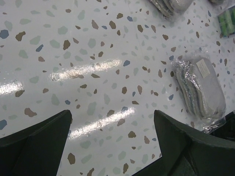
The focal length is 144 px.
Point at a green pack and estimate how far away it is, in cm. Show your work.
Pixel: (227, 20)
Edge pixels: (226, 10), (226, 36)
Size in pixels = 36 - 10 = 26 px
True size ≈ 8.0 cm
Distance from the camera = focal length × true size / size in pixels = 144 × 8.0 / 26 = 44.3 cm
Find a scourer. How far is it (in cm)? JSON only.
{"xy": [202, 91], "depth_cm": 34.8}
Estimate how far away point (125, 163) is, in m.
0.298
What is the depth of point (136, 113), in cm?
31.7
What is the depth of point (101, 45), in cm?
29.6
